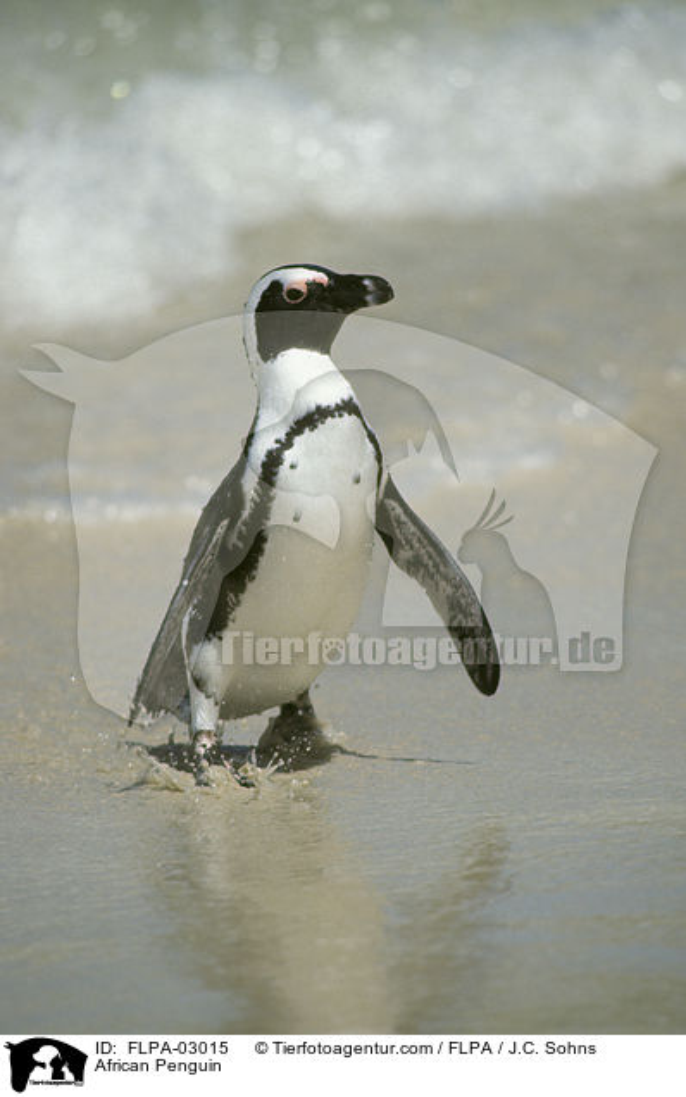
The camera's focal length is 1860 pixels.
distance camera to the penguin seen at [295, 533]	6.2 ft
distance camera to pixel [286, 532]	6.2 ft
distance camera to pixel [57, 368]	6.7 ft
distance camera to pixel [297, 915]	5.0 ft
distance camera to pixel [78, 930]	4.9 ft
